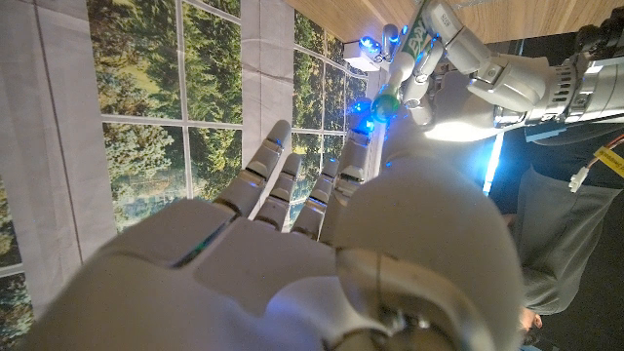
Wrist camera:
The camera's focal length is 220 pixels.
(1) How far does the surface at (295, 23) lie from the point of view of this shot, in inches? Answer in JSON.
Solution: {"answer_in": 22}
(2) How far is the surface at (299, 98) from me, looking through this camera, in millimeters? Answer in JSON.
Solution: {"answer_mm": 619}
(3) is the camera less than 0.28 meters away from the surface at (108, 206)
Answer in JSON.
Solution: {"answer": false}
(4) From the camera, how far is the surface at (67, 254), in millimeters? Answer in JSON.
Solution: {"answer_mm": 340}
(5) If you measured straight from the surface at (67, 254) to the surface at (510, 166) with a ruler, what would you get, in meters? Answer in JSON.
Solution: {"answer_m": 2.09}
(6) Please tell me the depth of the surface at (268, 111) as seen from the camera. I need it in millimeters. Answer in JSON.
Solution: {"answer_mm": 550}
